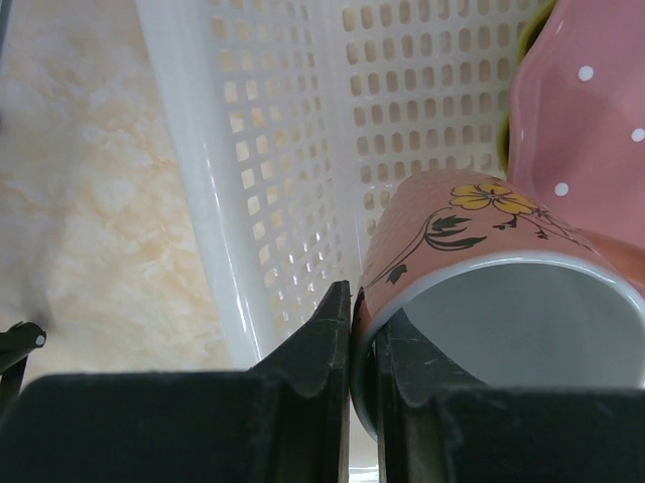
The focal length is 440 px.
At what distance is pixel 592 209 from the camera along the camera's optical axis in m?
0.199

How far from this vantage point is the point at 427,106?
226mm

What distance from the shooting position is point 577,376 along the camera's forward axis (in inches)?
5.03

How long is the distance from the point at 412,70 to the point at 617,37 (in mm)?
92

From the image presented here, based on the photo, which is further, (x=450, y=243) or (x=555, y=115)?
(x=555, y=115)

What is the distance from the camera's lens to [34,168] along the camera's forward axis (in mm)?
283

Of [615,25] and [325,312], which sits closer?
[325,312]

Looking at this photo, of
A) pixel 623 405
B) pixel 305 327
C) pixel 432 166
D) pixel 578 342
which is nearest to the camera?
pixel 623 405

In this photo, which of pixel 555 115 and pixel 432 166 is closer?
pixel 555 115

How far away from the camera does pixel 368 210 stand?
253 mm

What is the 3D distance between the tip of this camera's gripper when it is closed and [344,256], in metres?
0.111

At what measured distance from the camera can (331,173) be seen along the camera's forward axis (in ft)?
0.809

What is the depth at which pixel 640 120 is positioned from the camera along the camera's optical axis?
18.2cm

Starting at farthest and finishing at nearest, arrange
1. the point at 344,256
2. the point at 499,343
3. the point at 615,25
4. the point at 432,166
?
1. the point at 344,256
2. the point at 432,166
3. the point at 615,25
4. the point at 499,343

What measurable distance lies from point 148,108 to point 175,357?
0.562 feet

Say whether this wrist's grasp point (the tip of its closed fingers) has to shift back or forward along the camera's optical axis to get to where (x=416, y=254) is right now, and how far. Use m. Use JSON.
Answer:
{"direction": "back", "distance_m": 0.040}

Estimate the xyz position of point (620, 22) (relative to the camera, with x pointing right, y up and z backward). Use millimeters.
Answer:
(125, 92, -170)

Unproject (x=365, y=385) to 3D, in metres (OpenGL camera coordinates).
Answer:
(0.011, -0.035, -0.106)

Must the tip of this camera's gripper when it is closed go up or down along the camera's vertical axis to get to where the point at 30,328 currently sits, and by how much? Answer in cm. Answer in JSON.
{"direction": "down", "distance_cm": 4.0}

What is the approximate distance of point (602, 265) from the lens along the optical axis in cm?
9.5

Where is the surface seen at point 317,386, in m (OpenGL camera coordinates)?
(-0.001, -0.023, -0.069)

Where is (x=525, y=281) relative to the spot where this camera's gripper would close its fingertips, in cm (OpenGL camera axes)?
(5.9, 0.5, -0.2)

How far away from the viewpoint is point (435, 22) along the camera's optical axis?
0.690 feet

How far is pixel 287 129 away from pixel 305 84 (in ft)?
0.103

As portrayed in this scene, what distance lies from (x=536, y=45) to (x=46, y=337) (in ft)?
1.187

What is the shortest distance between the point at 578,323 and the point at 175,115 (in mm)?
147

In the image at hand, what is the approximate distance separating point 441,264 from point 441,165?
0.151 metres
